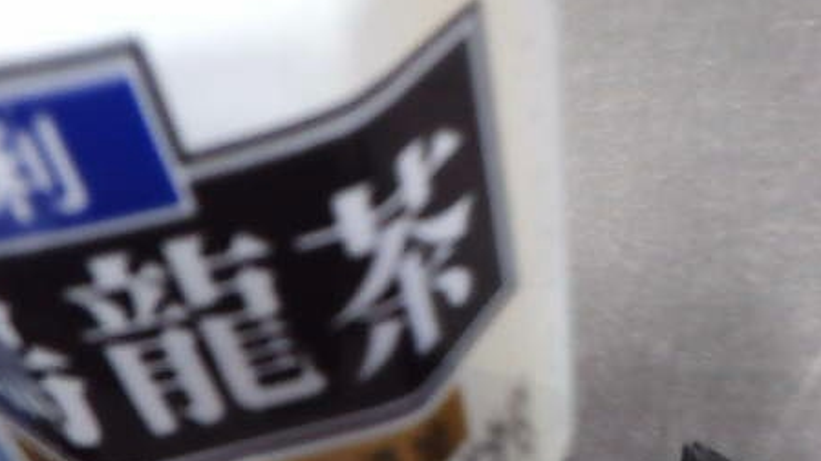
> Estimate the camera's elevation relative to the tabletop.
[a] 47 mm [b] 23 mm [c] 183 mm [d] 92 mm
[c]
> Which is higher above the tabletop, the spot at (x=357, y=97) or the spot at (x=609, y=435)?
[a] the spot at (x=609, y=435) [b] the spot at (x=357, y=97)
[b]
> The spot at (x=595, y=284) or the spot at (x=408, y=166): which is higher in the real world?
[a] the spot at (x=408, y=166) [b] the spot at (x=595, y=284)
[a]
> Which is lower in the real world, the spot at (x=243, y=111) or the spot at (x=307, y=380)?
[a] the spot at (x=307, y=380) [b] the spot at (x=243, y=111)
[a]
